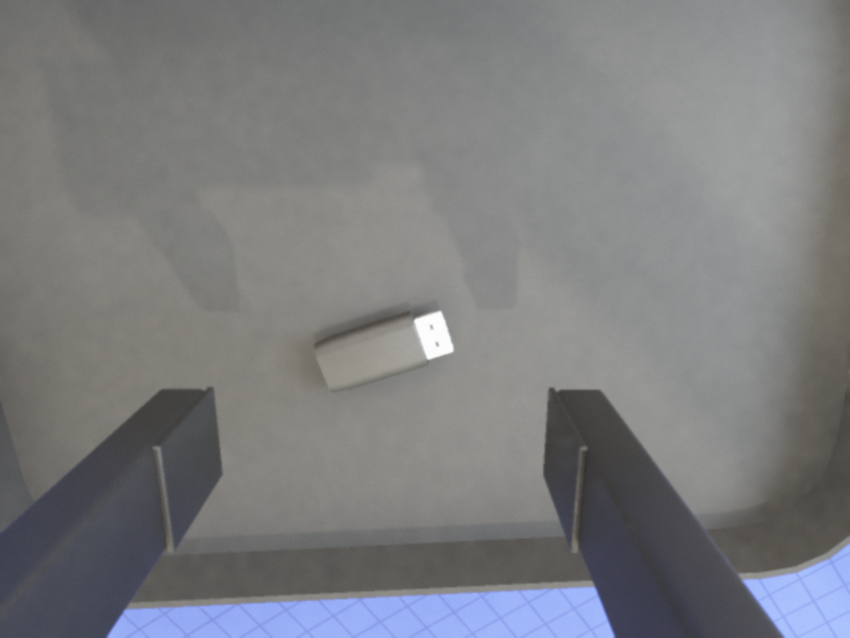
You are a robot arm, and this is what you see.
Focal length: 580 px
To point my fingers straight at the spot at (577, 1), up or down in my image? -> Camera frame says up.
How far from the camera would you say the plug is? -> It's about 189 mm away.
Estimate how far the tray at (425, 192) sits to the left or right of the gripper tips. -> I'd say 10 mm to the right.
Move the jaws to point at the plug: how far each way? -> Jog 4 mm to the left and 2 mm up.
Operator check: the spot at (501, 497) left or right of TCP? -> Pretty sure it's right.
Would a 40 mm advance of the TCP along its approach vector fall short of the tray? Yes or no? -> yes
